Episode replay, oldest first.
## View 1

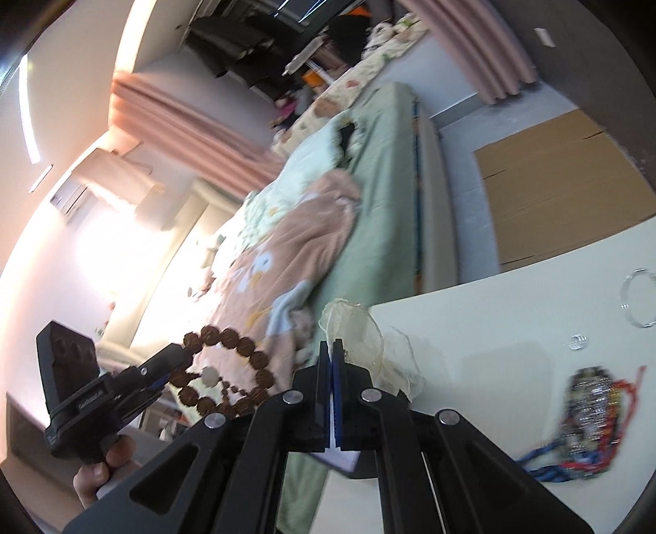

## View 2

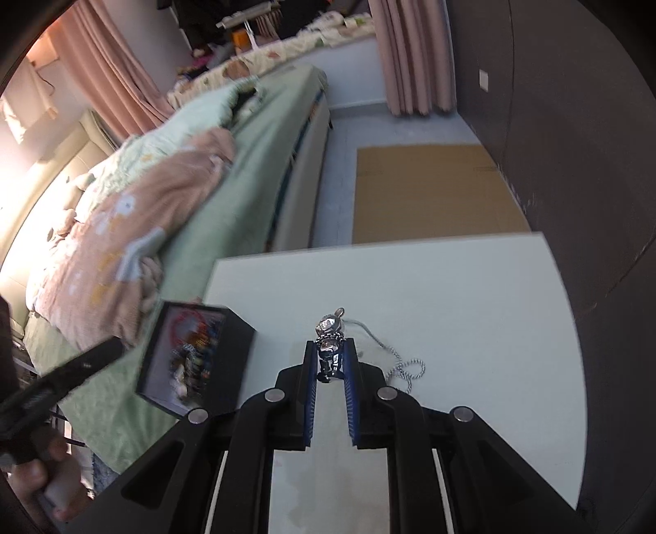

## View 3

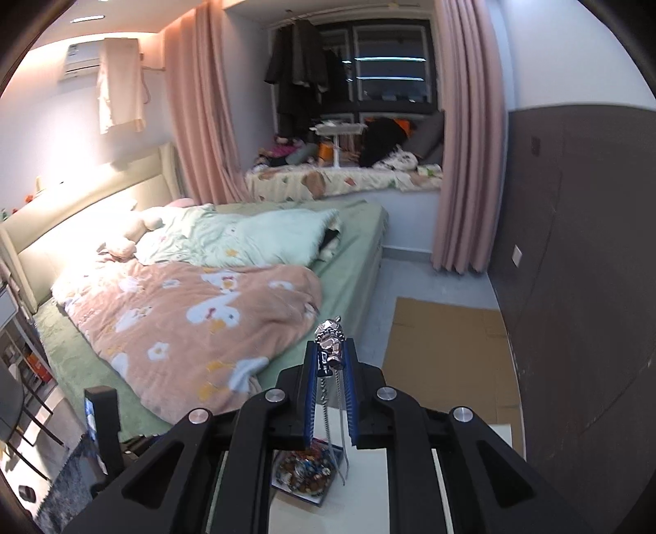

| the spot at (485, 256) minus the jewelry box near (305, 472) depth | 1173 millimeters |
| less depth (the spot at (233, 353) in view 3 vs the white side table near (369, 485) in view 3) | the white side table near (369, 485) in view 3 |
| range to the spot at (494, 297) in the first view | 217 millimeters |
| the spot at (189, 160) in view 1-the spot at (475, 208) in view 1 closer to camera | the spot at (475, 208) in view 1 |
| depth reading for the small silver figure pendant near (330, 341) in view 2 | 119 millimeters |
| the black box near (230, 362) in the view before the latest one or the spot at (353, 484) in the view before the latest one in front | the spot at (353, 484) in the view before the latest one |
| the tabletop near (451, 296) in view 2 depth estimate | 232 millimeters |
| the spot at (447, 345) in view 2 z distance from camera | 209 millimeters |
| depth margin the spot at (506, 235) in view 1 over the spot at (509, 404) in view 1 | 530 millimeters |
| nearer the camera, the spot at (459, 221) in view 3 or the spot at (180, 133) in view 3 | the spot at (459, 221) in view 3 |
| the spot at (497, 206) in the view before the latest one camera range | 794 millimeters |
